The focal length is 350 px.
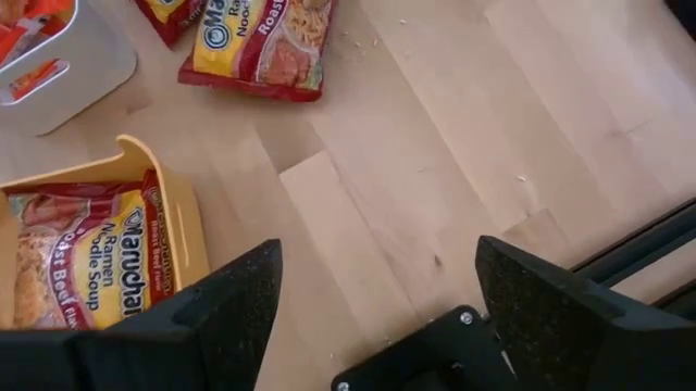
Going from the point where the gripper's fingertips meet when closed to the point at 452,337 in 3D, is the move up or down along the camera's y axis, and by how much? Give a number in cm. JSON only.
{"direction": "down", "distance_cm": 7.5}

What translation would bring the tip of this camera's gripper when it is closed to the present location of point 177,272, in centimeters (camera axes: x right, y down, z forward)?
(-11.3, 2.8, 10.5)

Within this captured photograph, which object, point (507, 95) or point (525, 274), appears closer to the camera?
point (525, 274)

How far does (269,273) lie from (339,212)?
18.7 cm

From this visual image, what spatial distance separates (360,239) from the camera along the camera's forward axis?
0.27 metres

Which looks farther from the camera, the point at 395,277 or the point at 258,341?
the point at 395,277

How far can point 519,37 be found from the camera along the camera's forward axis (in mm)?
295

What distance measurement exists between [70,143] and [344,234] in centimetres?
24.2

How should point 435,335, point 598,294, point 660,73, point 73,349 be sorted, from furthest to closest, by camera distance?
point 660,73
point 435,335
point 598,294
point 73,349

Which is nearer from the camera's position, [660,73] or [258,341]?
[258,341]

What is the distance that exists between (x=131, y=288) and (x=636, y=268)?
1.192 feet

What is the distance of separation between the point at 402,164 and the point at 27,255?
0.29 metres

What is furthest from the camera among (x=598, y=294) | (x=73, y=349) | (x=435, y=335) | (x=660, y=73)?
(x=660, y=73)

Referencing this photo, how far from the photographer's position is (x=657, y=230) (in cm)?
25.8

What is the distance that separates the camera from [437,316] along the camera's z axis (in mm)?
262

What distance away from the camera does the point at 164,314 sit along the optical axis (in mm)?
62

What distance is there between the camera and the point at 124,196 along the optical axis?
27.6cm

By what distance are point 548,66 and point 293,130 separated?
0.22 m

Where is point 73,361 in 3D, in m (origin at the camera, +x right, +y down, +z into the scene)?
(-0.029, 0.017, 0.037)

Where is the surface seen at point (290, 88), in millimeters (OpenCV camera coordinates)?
(-42, -81, 270)

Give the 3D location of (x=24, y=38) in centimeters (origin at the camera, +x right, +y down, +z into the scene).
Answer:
(-24.6, -11.9, 26.9)

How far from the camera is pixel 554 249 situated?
26.8 centimetres

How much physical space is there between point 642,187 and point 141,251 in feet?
1.26

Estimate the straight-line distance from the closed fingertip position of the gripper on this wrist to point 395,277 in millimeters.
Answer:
166

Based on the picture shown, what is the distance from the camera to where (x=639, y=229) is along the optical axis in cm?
26.6

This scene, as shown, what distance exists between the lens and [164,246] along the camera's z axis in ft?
0.85

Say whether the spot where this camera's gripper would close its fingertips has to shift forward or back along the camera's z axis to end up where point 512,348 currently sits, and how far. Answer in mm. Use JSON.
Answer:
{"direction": "back", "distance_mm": 22}
